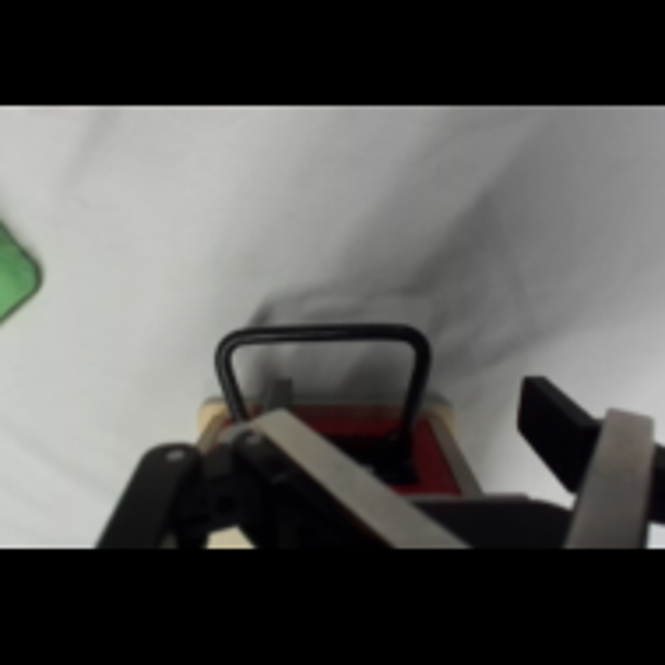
<question>Could you estimate how far the spot at pixel column 360, row 160 is from the camera? A rough figure will do. Spell it out.</question>
<answer>twenty-two centimetres</answer>
<question>Quick check: how far is the spot at pixel column 29, row 209 from the spot at pixel column 360, row 160? A rough figure will do. Spell it out.</question>
<answer>eighteen centimetres</answer>
<question>how far away is the spot at pixel column 174, row 131 from the camera in this shot
A rough figure will do. Spell it out.</question>
<answer>twenty-two centimetres</answer>
<question>I'd like the distance from the camera to the spot at pixel column 286, row 209. A rough figure will do. Spell it out.</question>
<answer>twenty-three centimetres</answer>
<question>Camera-to-spot at pixel column 441, row 283 range? A rough figure will do. Spell it out.</question>
<answer>twenty-four centimetres</answer>
<question>From the camera, how far is the spot at pixel column 550, row 378? A rough figure will do. Spell it out.</question>
<answer>twenty-five centimetres</answer>
